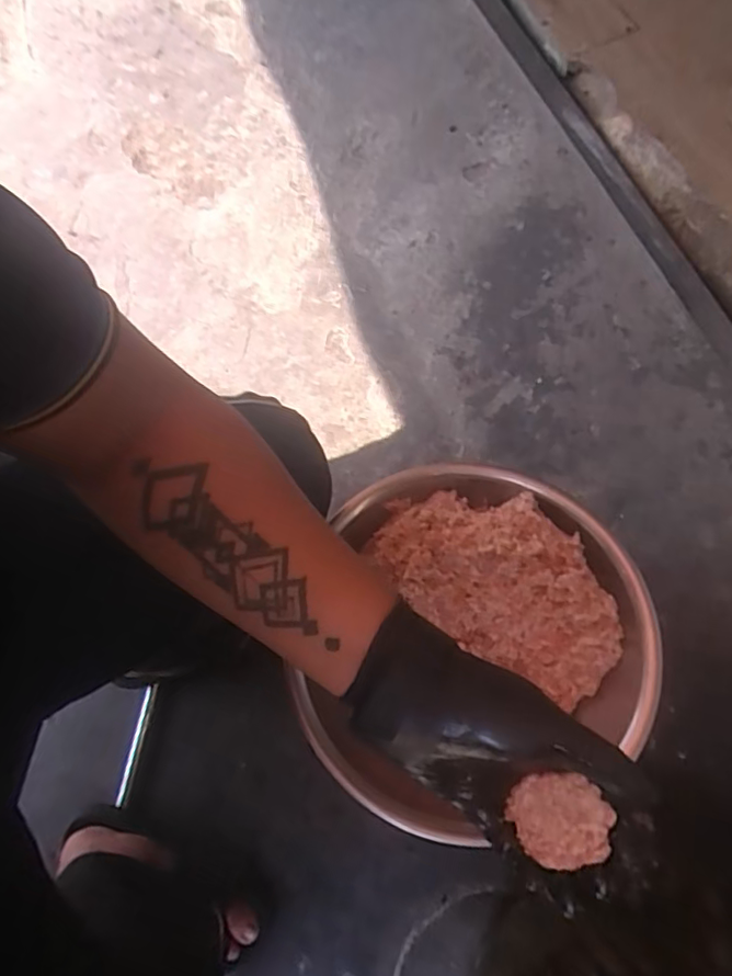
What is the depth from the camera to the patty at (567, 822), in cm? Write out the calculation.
Edge pixels: (505, 819), (616, 819)
Real size across the line of sight: about 6.4 cm
Size in pixels = 616 - 505 = 111 px
Focal length: about 610 px
Depth = focal length * real size / size in pixels = 610 * 6.4 / 111 = 35.2 cm
